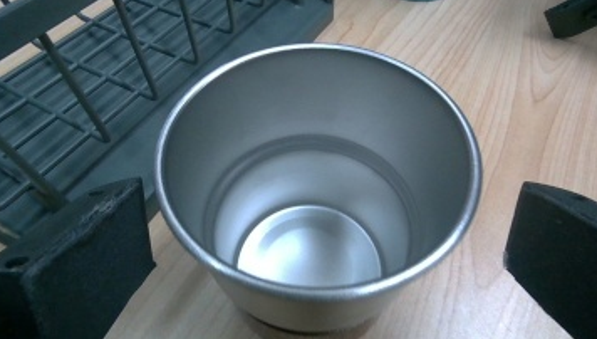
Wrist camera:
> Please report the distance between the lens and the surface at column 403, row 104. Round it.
0.12 m
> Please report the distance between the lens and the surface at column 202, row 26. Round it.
0.20 m
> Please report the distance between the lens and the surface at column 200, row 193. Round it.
0.11 m
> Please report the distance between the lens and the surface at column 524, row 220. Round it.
0.08 m
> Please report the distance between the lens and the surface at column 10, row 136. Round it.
0.16 m
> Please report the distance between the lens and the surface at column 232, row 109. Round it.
0.12 m
